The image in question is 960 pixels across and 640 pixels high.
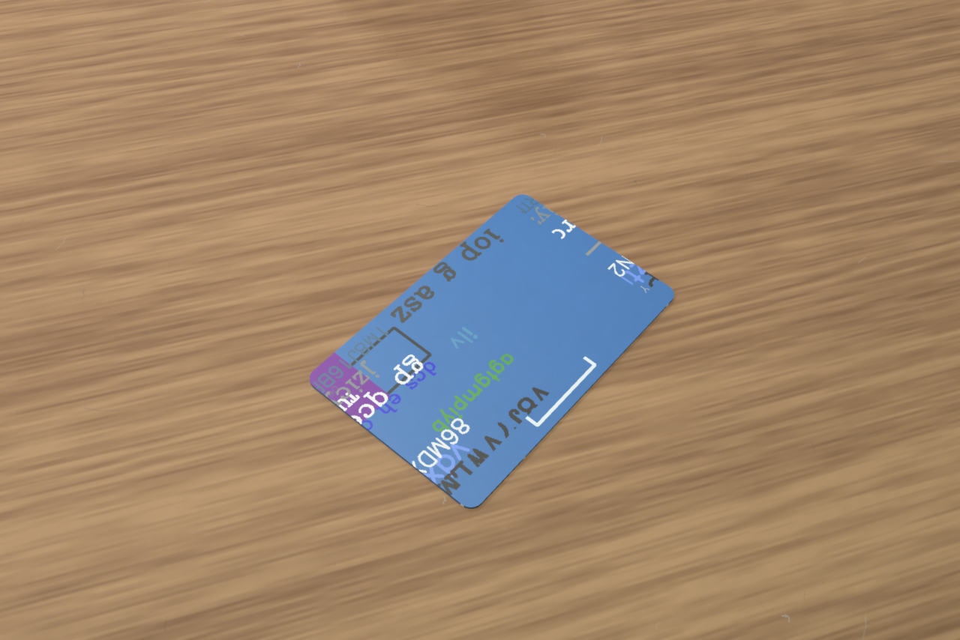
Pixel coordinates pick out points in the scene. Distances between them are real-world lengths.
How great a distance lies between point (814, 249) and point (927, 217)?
3.9 cm

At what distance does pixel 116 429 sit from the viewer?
244 millimetres

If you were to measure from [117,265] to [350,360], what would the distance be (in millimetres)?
69

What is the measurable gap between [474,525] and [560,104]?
144mm

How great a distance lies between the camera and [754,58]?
33.9 cm

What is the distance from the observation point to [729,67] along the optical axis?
0.34m

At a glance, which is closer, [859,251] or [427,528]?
[427,528]

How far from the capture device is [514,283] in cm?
27.6

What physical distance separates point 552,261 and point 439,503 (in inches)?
3.07

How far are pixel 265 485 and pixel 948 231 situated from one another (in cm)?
20.4

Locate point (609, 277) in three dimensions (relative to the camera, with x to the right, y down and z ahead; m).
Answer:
(0.035, -0.011, 0.279)

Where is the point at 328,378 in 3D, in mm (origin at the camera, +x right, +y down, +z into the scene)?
(-37, 14, 255)

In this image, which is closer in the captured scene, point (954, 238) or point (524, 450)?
point (524, 450)

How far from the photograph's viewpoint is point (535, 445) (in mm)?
247

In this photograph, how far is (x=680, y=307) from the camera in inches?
10.87

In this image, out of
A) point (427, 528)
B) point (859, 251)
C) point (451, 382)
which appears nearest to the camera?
point (427, 528)

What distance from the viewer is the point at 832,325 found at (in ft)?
0.90

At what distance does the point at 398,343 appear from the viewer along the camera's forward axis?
0.860 feet

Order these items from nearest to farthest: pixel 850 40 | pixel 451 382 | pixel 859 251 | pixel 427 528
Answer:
pixel 427 528 < pixel 451 382 < pixel 859 251 < pixel 850 40

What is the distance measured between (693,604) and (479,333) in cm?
8.5

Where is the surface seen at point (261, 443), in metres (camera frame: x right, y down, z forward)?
(-0.051, 0.029, 0.244)

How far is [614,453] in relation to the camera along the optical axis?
0.25 meters
